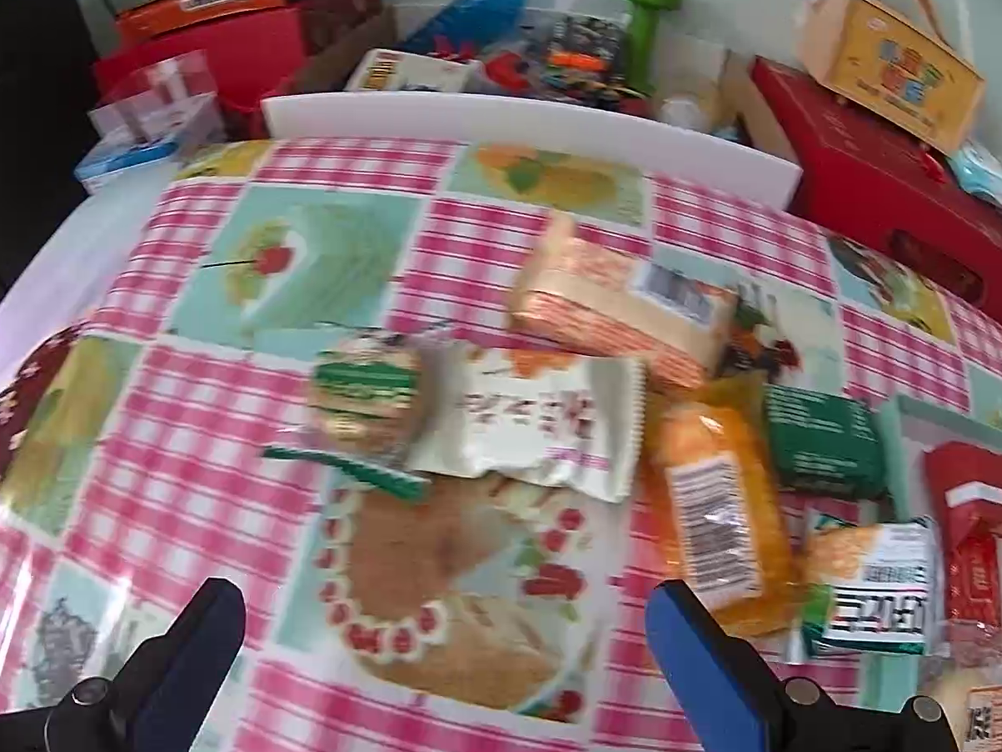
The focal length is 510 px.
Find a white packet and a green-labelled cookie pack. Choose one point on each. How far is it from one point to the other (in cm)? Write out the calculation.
White packet: pixel (531, 423), depth ~ 18.9 cm
Green-labelled cookie pack: pixel (366, 389), depth ~ 19.9 cm
Offset in the image plane ~ 6.4 cm
Depth offset = 19.9 - 18.9 = 1.0 cm
Distance = sqrt(offset in the image plane**2 + depth offset**2) = sqrt(6.4**2 + 1.0**2) = 6.5 cm
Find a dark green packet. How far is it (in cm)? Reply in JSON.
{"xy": [827, 441], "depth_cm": 17.5}
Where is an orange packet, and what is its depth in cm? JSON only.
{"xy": [719, 511], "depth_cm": 15.3}
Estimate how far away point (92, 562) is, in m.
0.194
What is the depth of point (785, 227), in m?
0.253
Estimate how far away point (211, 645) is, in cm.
9.2
